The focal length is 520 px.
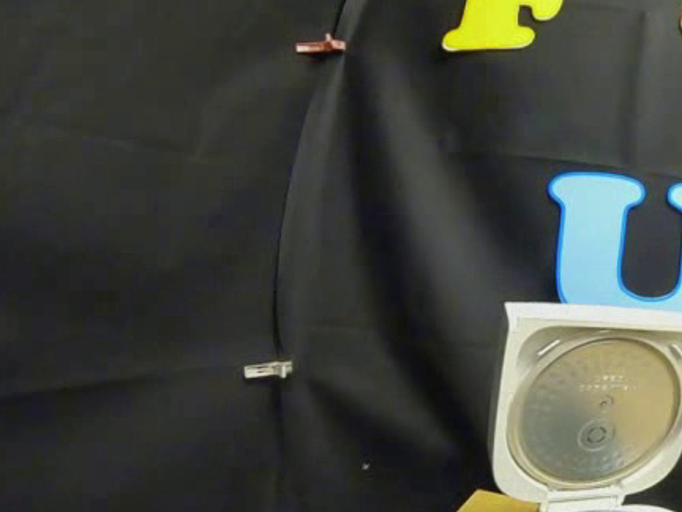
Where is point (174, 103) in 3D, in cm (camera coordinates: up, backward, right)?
(29.6, -79.7, -30.3)

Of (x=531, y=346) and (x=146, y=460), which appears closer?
(x=531, y=346)

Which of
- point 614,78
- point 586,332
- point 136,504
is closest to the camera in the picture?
point 586,332

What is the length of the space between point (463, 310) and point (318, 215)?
360mm

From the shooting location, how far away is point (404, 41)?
986 millimetres

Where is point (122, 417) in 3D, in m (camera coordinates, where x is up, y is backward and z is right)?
(-0.244, -0.702, -0.360)

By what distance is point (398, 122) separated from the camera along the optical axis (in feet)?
3.130

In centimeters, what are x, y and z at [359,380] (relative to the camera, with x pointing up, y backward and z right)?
(-26.5, -94.4, 3.0)

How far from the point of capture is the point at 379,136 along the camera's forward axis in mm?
965

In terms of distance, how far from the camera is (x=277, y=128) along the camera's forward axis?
982 mm

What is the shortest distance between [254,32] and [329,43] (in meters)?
0.187

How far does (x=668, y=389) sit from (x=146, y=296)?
0.743m

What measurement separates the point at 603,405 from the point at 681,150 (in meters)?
0.552

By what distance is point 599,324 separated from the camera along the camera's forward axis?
41.3 cm

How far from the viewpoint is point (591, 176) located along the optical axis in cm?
77.3

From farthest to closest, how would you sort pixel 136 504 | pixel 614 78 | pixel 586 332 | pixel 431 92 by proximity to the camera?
pixel 431 92 → pixel 614 78 → pixel 136 504 → pixel 586 332

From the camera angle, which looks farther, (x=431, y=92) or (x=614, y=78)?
(x=431, y=92)

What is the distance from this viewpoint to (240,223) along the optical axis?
919mm

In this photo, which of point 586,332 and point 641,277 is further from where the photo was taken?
point 641,277

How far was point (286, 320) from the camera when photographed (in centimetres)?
97.6

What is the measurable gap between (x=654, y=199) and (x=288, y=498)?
942mm

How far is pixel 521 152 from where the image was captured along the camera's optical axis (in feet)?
2.760

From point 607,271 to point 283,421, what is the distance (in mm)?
686
